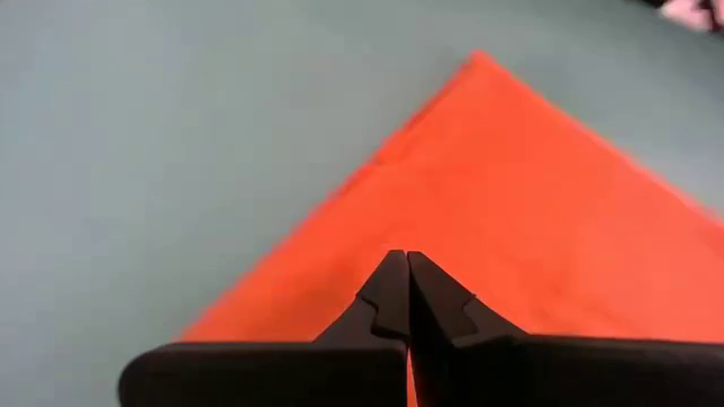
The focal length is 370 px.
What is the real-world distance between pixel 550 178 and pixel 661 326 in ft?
0.324

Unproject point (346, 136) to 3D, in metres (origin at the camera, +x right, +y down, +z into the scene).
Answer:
(-0.010, -0.040, 0.214)

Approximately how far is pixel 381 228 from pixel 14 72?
0.659ft

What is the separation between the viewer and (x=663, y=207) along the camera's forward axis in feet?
0.777

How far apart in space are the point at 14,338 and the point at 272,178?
0.116 meters

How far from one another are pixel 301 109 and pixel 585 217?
18.2cm

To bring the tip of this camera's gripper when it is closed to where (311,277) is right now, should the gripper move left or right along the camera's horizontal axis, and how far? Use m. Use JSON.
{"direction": "left", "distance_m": 0.034}

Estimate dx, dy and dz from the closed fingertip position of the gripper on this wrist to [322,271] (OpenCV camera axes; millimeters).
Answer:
(-29, 12, 59)

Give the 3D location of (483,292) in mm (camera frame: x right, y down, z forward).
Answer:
(60, 43, 181)

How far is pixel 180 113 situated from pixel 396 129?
0.122 metres

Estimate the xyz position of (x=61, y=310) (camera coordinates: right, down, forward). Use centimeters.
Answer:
(-11.6, 4.1, 14.0)

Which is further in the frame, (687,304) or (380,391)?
(687,304)

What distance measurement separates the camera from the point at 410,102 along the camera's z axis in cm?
23.7

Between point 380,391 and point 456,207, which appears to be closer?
point 380,391

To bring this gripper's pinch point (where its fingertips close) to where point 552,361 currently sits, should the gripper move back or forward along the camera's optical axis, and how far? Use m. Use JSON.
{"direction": "back", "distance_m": 0.075}

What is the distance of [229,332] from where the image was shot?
0.147 m

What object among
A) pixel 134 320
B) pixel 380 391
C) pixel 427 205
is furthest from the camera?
pixel 427 205

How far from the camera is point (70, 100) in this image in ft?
0.599

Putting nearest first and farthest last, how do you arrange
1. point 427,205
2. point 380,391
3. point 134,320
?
1. point 380,391
2. point 134,320
3. point 427,205

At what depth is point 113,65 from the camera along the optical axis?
0.650ft

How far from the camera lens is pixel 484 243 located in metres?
0.194

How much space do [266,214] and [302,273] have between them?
35 mm

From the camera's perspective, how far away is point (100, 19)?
20.9 centimetres

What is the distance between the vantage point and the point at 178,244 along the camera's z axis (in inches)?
6.37

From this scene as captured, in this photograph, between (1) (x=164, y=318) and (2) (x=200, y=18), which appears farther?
(2) (x=200, y=18)

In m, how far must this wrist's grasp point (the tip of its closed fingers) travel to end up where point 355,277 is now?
0.064

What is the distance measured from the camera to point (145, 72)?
0.659ft
